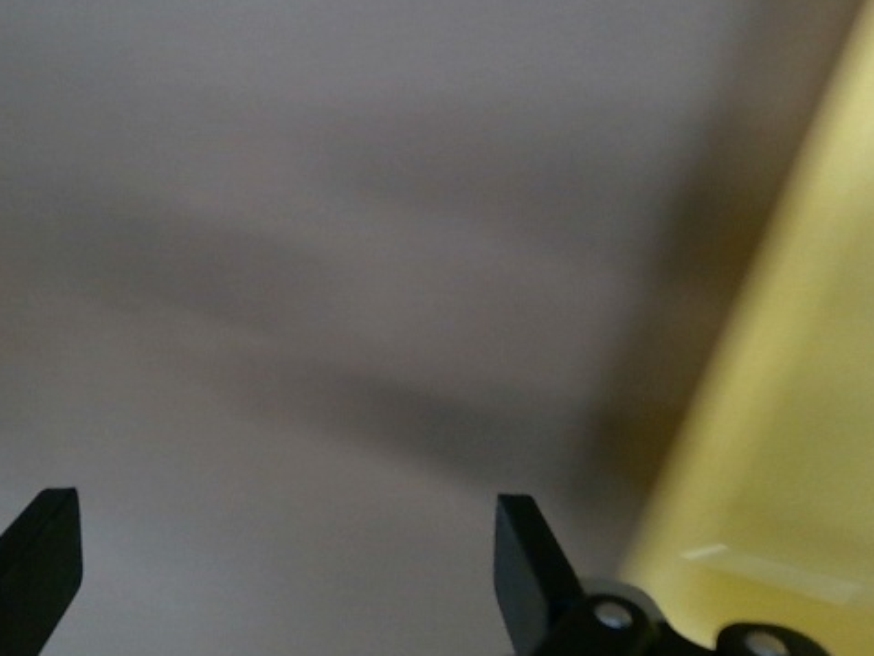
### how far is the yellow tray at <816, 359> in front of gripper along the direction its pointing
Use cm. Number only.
5.6

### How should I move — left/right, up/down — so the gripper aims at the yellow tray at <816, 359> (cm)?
15.9 to the right and 2.0 up

